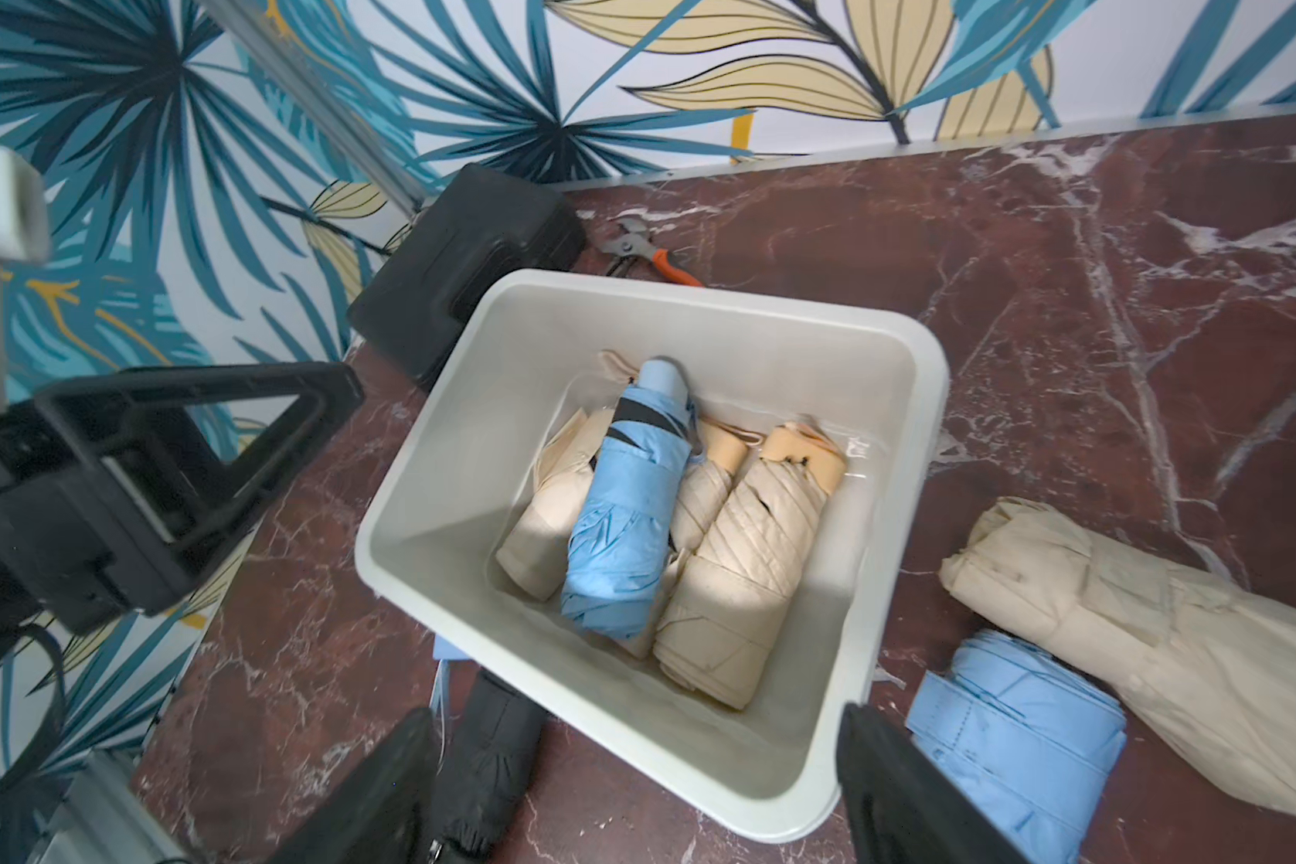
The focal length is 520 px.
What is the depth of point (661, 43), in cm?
47.9
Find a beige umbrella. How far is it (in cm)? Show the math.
Position in the image: (1154, 661)
Opposite edges: (1134, 713), (1229, 581)
Apparent size = √((1229 - 1134)² + (713 - 581)²) = 163 px
Actual size ≈ 7.1 cm
Depth = focal length × actual size / apparent size = 520 × 7.1 / 163 = 22.7 cm
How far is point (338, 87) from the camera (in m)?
0.656
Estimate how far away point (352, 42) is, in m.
0.588
